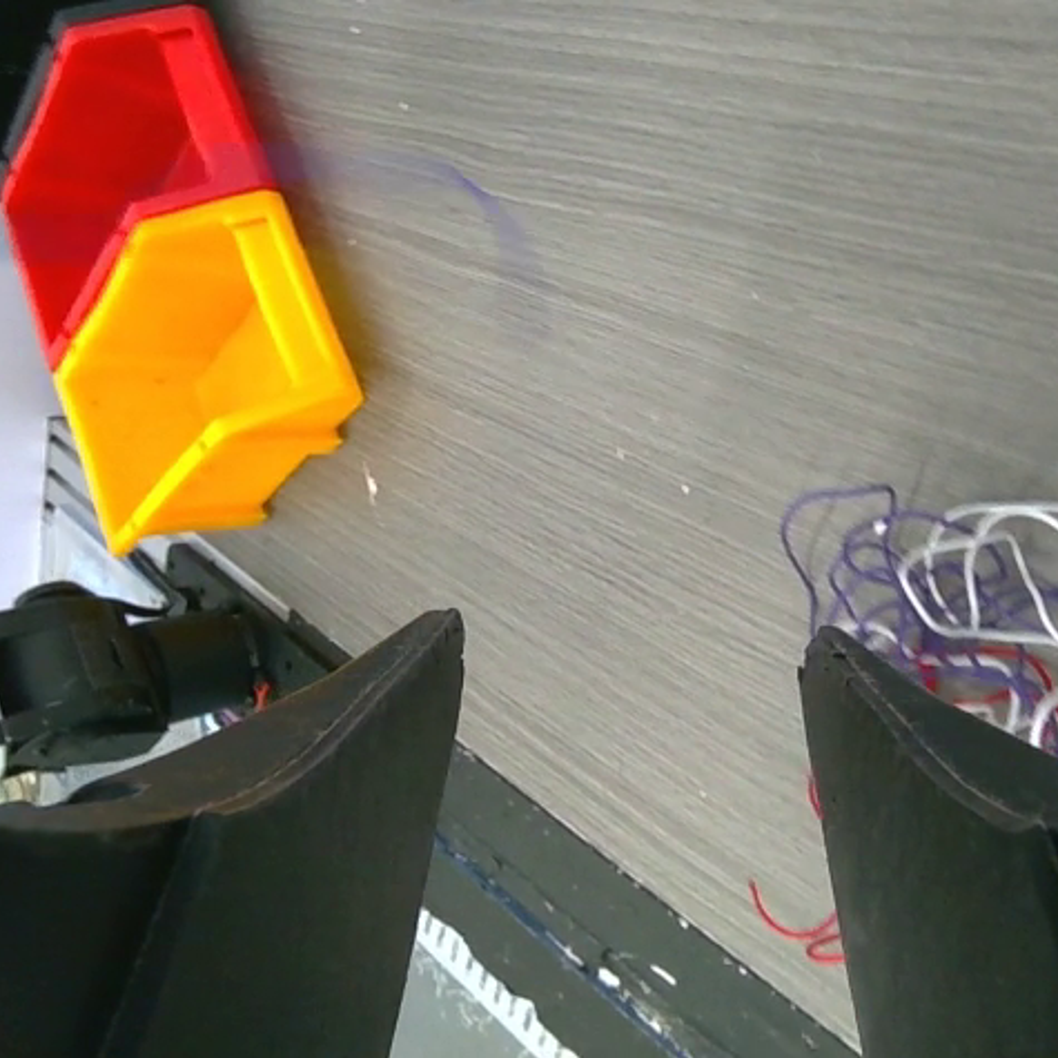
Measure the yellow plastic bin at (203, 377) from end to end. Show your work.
Physical span ≈ 17.4 cm
Endpoints: (155, 217), (251, 525)
Apparent span = √((251 - 155)² + (525 - 217)²) = 323 px
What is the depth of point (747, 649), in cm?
33.7
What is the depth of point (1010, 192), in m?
0.26
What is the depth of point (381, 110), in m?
0.42
